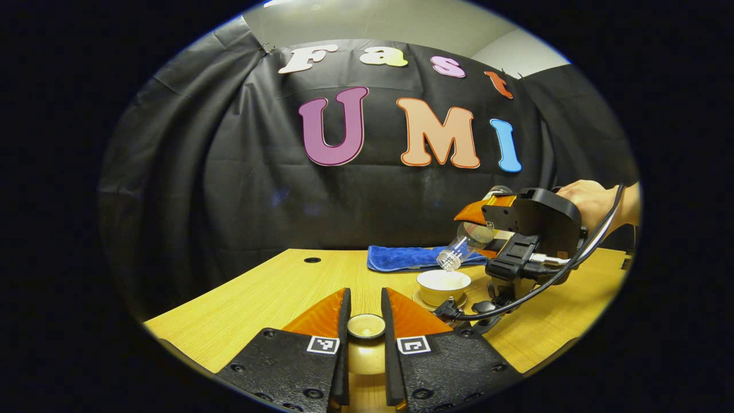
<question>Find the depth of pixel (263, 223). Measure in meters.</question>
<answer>Approximately 0.595 meters</answer>
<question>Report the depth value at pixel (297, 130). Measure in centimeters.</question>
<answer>Approximately 60.1 centimeters</answer>
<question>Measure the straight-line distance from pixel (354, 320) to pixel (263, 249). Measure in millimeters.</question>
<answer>Approximately 624 millimeters</answer>
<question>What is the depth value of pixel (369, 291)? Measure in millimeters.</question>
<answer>Approximately 313 millimeters</answer>
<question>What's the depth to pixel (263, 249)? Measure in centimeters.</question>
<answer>Approximately 59.0 centimeters</answer>
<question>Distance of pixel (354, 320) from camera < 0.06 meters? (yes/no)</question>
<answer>No</answer>
